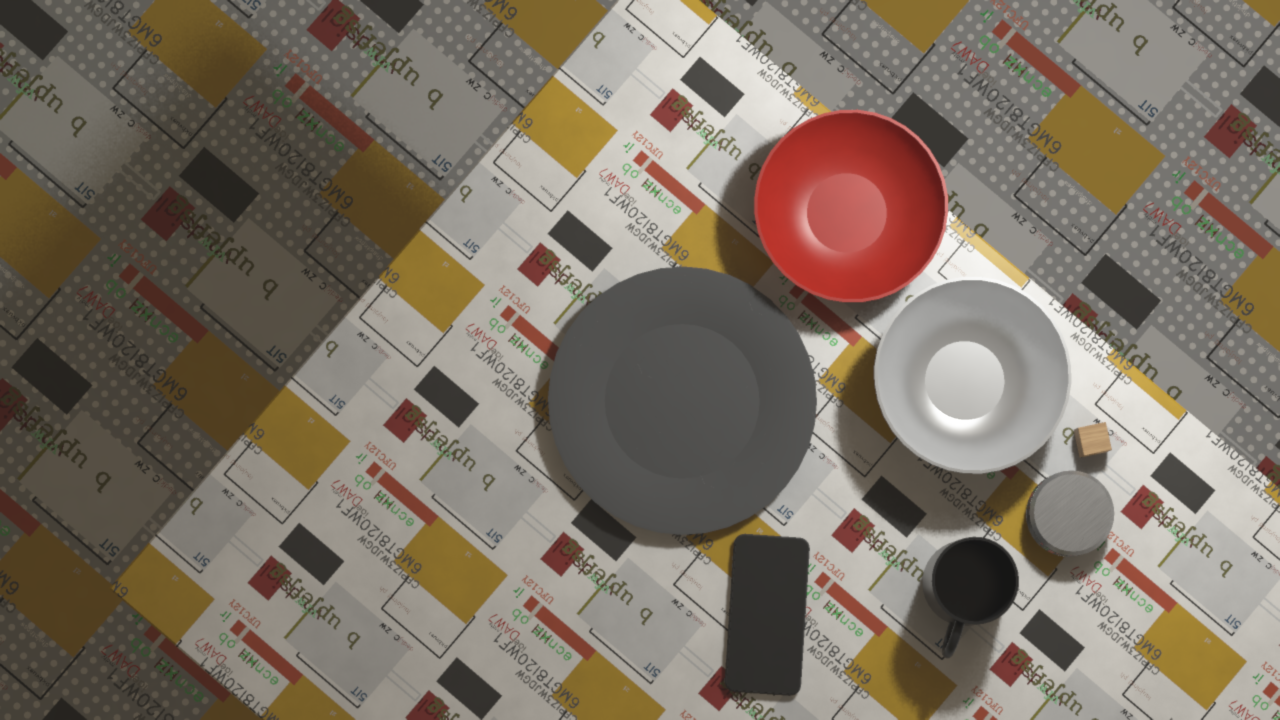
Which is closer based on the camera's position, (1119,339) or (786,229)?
(786,229)

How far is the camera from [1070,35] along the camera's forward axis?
431.3cm

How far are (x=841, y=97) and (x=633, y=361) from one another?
85.3cm

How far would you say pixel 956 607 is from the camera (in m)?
3.535

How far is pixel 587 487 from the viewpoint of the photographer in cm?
352.3

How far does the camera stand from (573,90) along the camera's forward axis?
3.576 m

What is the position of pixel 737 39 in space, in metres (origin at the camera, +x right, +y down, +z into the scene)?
(0.099, -0.326, 3.586)

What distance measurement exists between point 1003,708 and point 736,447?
37.4 centimetres

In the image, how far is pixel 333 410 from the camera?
3.539 m

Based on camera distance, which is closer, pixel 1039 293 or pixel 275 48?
pixel 1039 293

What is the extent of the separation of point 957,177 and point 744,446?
857mm

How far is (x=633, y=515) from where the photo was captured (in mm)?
3522

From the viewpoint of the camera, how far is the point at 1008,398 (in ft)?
11.659

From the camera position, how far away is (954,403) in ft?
11.659

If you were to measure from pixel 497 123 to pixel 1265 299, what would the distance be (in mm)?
958

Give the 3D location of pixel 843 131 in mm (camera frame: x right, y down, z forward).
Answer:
(205, -230, 3550)
